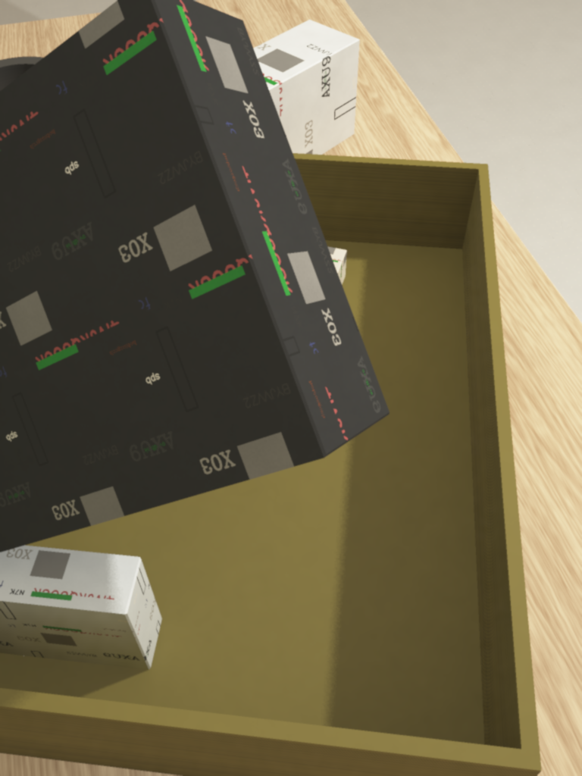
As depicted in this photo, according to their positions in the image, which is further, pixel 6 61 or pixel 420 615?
pixel 6 61

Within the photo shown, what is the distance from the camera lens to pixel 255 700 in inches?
14.82

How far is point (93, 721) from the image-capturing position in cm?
30.7

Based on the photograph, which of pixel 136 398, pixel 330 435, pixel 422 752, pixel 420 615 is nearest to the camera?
pixel 330 435

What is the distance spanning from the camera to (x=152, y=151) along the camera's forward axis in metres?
0.25

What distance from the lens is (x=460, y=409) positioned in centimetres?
49.3

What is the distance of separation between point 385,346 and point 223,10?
0.55 metres

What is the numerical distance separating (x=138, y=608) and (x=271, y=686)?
0.08 metres

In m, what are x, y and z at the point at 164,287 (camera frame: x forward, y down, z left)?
(0.256, -0.034, 0.042)

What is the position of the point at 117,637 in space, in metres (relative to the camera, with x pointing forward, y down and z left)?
(0.357, 0.116, 0.081)

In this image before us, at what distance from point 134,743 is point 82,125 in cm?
24.8

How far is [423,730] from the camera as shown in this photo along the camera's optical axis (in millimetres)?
367

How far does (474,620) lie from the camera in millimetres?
402

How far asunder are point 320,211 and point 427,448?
8.41 inches

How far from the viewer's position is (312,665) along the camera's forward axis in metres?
0.39

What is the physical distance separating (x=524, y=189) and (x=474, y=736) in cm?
164.5

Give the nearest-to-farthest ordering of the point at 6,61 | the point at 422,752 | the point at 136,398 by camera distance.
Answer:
the point at 136,398, the point at 422,752, the point at 6,61

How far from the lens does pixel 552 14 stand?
7.889 ft

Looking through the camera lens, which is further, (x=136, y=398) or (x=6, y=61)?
(x=6, y=61)

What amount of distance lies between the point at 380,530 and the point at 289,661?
0.298 ft

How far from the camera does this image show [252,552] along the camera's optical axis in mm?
429

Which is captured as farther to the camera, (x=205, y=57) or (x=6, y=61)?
(x=6, y=61)

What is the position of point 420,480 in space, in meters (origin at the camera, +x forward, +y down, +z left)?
(0.458, 0.055, -0.077)
